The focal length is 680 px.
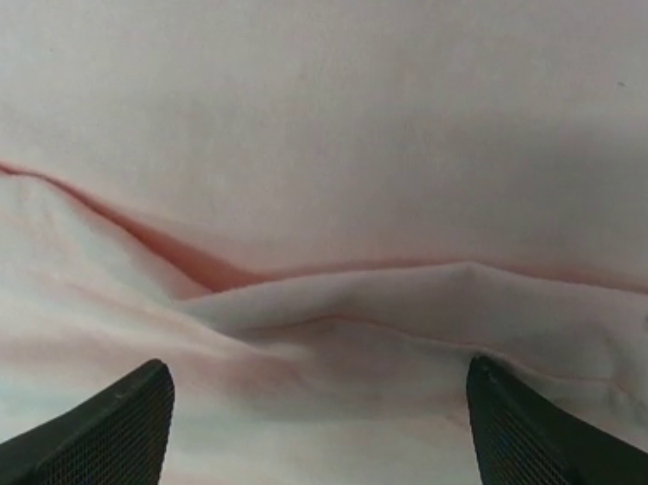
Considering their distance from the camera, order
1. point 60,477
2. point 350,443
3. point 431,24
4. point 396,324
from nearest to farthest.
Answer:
1. point 60,477
2. point 431,24
3. point 396,324
4. point 350,443

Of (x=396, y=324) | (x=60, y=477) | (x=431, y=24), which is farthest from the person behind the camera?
(x=396, y=324)

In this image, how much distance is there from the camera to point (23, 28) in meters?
0.158

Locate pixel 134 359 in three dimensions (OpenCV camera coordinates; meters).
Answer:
(-0.053, 0.033, 0.187)

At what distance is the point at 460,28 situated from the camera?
4.76 inches

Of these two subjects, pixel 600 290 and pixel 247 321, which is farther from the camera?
pixel 247 321

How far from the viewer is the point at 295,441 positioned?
0.179m

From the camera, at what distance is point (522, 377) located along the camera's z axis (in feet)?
0.470

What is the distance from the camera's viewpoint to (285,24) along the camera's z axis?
133 mm

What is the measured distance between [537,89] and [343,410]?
9.0cm

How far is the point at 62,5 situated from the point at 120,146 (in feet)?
0.106

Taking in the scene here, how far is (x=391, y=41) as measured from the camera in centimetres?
12.7

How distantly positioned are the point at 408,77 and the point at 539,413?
65 millimetres

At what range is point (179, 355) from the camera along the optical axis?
179 millimetres

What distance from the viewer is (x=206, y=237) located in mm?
163

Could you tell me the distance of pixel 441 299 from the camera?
143 millimetres

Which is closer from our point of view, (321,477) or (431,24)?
(431,24)

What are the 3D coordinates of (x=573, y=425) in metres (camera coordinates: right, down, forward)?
(0.038, 0.028, 0.100)

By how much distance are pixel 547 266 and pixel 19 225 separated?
13.7 cm

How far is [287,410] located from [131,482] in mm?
60

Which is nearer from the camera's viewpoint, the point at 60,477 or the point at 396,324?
the point at 60,477

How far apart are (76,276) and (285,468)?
78 mm

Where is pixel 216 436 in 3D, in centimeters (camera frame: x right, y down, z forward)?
(-3.0, 5.4, 18.6)
